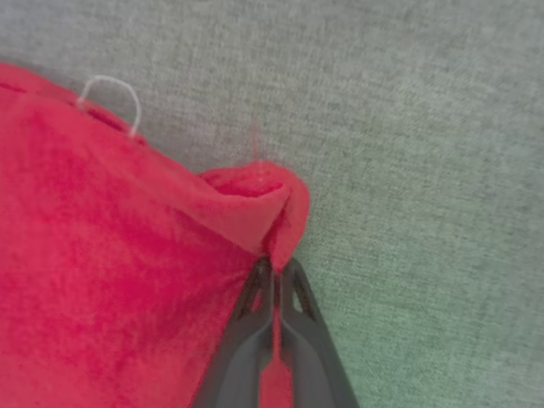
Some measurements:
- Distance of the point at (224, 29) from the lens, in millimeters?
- 97 millimeters
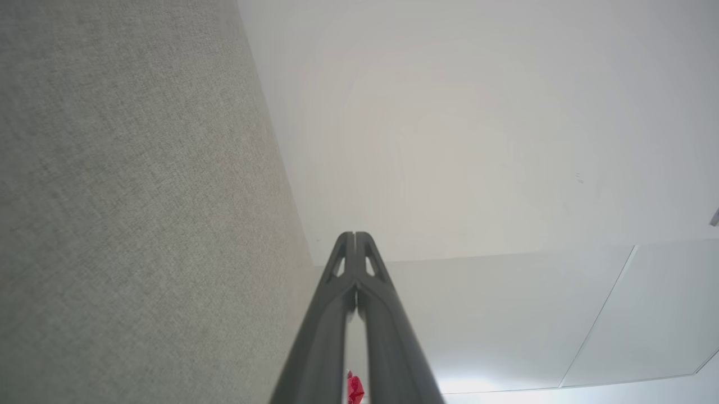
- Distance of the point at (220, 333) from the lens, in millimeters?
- 219 millimeters
